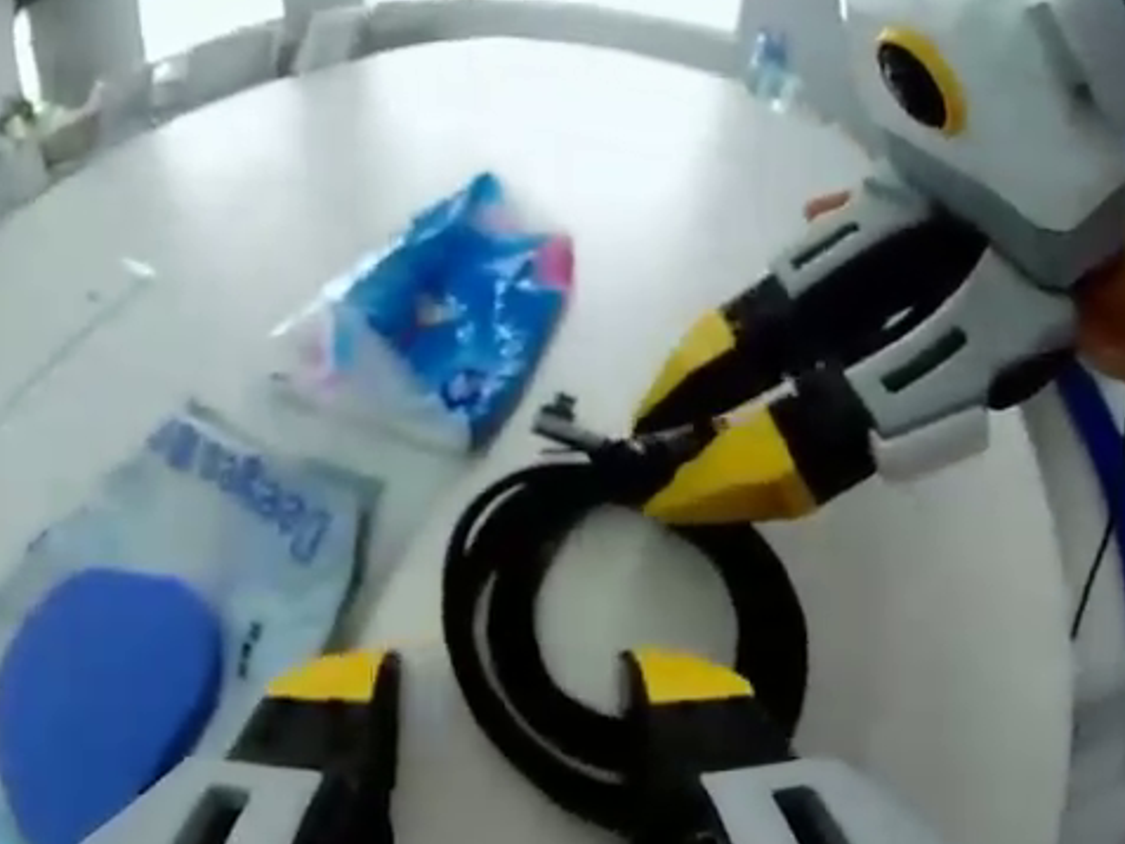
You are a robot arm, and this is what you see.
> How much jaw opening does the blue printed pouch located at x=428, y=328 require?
7.6 cm.
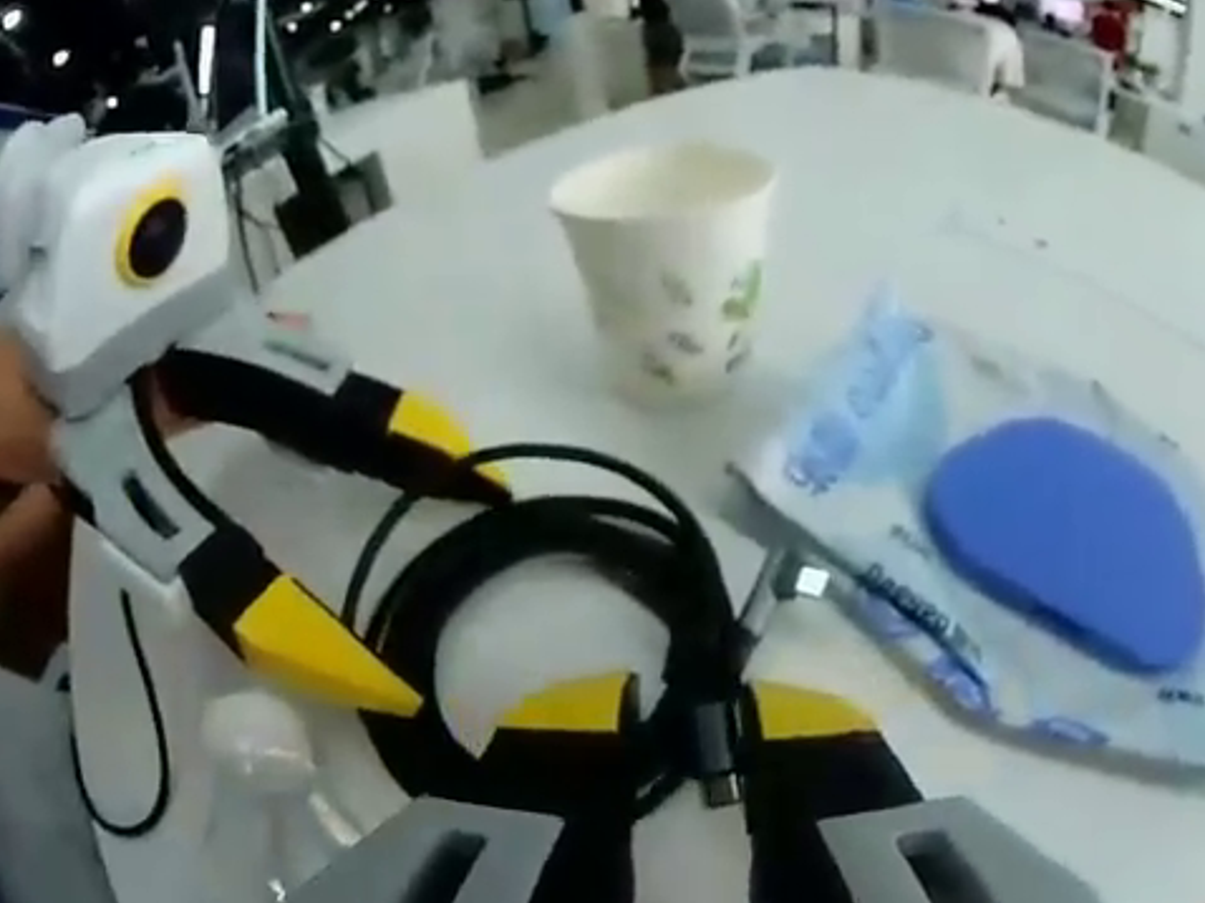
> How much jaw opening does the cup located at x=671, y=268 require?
5.7 cm.
